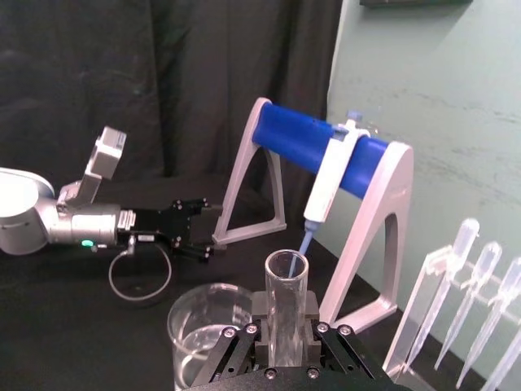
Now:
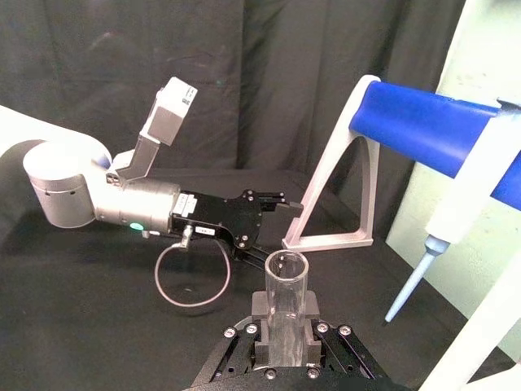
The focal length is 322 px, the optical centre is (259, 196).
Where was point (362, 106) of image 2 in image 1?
[259, 123]
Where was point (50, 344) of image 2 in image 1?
[25, 352]
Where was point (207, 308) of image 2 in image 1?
[155, 299]
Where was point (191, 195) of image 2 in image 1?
[130, 211]
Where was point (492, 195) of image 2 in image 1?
[340, 186]
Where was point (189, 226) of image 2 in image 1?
[132, 237]
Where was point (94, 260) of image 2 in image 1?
[47, 278]
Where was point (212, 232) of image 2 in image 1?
[152, 238]
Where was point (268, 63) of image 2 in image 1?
[182, 81]
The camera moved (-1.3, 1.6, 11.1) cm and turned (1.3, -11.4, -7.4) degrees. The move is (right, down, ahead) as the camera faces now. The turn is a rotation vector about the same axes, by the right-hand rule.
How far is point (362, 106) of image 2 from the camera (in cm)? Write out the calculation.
In image 1: (259, 123)
Lens distortion: small
Corrected for the turn = (259, 123) rotated by (-1.3, 11.4, 7.4) degrees = (333, 134)
Disparity in x = 333 − 362 = -29 px
Pixels from centre = 333 − 259 = 74 px
Depth = (focal length × move right − pixels from centre × move ahead) / disparity = (322 × (-1.3) − 74 × 11.1) / (-29) = (-418.6 − 821.4) / (-29) = -1240 / (-29) = 42.8 cm
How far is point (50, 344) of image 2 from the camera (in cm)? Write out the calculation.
In image 1: (25, 352)
Lens distortion: small
Corrected for the turn = (25, 352) rotated by (-1.3, 11.4, 7.4) degrees = (94, 318)
Disparity in x = 94 − 50 = 44 px
Pixels from centre = 94 − 259 = -165 px
Depth = (focal length × move right − pixels from centre × move ahead) / disparity = (322 × (-1.3) − (-165) × 11.1) / 44 = (-418.6 − (-1831.5)) / 44 = 1412.9 / 44 = 32.1 cm
